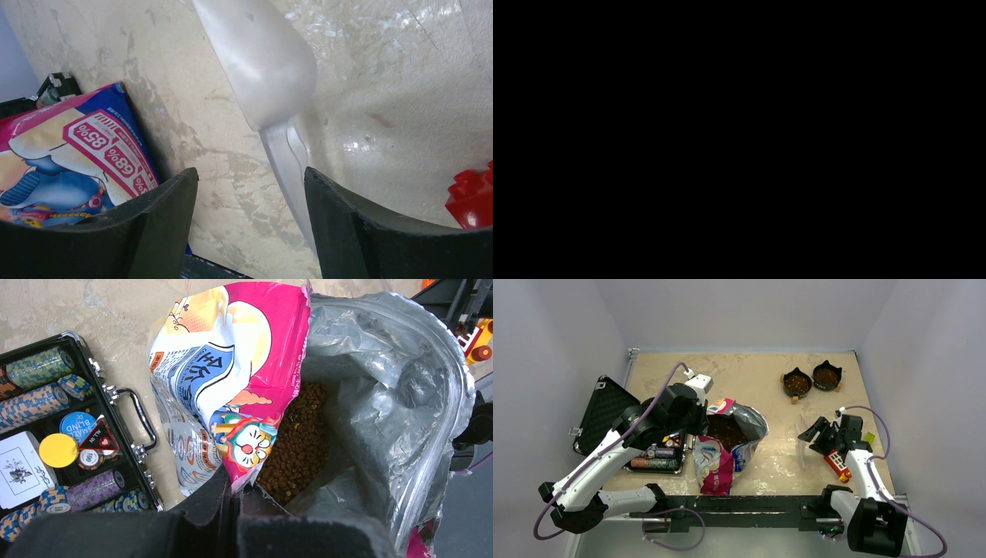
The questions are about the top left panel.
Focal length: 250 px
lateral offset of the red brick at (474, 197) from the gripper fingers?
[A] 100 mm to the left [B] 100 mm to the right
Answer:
[B]
